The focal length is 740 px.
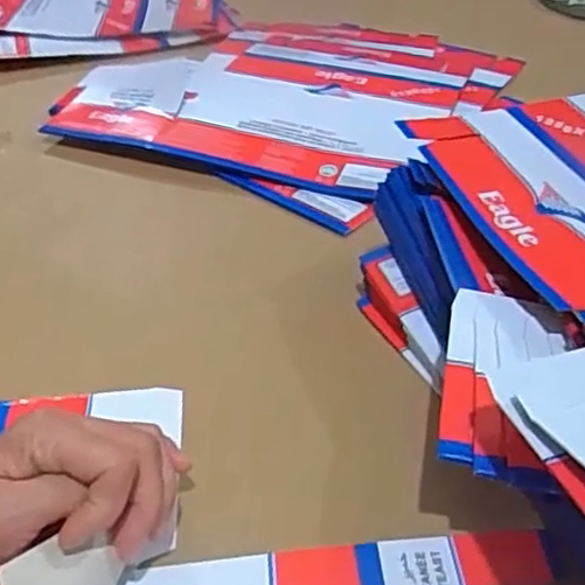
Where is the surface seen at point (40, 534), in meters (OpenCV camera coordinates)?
(-0.107, 0.102, 0.325)

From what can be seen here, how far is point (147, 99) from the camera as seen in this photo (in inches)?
27.34

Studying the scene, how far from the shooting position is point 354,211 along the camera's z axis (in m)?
0.581

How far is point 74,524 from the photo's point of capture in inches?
12.86

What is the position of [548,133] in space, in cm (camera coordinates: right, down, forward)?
(17.7, -11.0, 49.5)

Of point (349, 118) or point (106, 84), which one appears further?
point (106, 84)

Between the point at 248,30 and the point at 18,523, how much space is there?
0.680 metres

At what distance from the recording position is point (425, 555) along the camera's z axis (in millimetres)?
361

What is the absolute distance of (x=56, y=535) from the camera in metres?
0.331

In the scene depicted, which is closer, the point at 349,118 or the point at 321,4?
the point at 349,118

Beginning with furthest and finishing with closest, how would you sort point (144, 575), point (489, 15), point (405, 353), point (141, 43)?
1. point (489, 15)
2. point (141, 43)
3. point (405, 353)
4. point (144, 575)

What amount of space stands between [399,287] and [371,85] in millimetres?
310

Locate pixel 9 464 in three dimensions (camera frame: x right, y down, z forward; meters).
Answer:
(-0.120, 0.072, 0.324)

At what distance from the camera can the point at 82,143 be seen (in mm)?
667

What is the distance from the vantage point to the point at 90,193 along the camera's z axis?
2.088 ft

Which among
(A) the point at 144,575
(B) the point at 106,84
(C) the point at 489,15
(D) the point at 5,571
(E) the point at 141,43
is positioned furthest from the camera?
(C) the point at 489,15

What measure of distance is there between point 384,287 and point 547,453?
0.218 metres

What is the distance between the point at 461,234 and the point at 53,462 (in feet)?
0.842

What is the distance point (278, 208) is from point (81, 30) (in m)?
0.426

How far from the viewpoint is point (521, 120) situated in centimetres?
50.9

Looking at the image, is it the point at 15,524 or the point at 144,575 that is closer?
the point at 15,524

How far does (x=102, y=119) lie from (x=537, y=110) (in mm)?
389

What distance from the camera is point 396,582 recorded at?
13.80 inches
